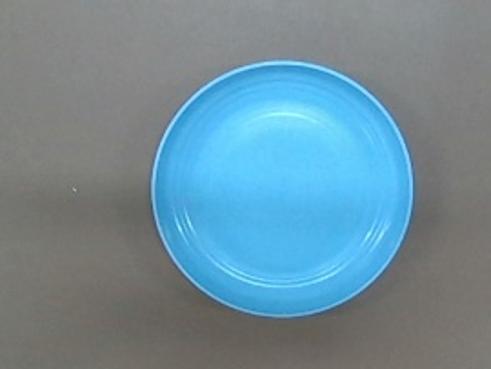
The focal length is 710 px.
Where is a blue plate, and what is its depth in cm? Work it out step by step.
Location: (284, 189)
Endpoints: (151, 189), (413, 189)
Size in pixels = 413 - 151 = 262 px
Real size ≈ 19.9 cm
Distance from the camera = focal length * real size / size in pixels = 710 * 19.9 / 262 = 53.9 cm
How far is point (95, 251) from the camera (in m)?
0.567
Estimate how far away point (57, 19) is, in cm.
52.7
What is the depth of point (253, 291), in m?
0.558
